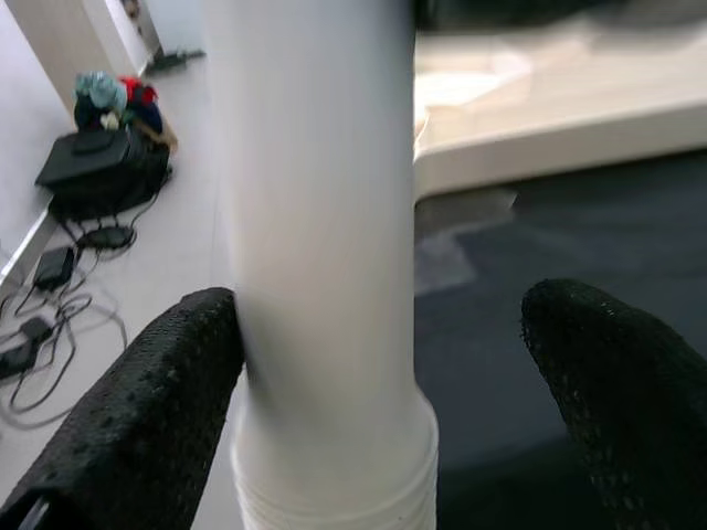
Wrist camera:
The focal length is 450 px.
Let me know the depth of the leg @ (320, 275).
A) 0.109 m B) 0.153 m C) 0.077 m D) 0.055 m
C
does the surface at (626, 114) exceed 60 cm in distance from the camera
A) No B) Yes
A
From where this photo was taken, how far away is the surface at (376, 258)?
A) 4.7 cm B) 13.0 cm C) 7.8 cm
C
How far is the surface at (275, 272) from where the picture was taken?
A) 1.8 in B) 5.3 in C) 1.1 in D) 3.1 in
D
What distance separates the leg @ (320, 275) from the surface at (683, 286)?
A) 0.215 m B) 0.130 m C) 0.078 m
A
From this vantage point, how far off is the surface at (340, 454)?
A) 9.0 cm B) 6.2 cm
A
